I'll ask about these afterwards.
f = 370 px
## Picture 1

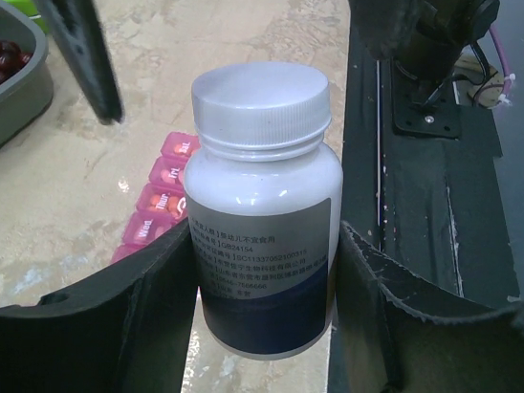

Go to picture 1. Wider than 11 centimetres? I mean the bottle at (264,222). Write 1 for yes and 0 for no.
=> 0
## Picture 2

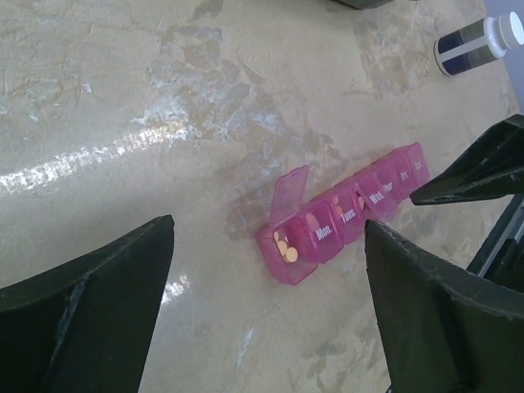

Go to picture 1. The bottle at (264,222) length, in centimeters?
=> about 9.6 centimetres
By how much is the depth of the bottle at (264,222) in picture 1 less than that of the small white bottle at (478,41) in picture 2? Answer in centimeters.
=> 32.0 centimetres
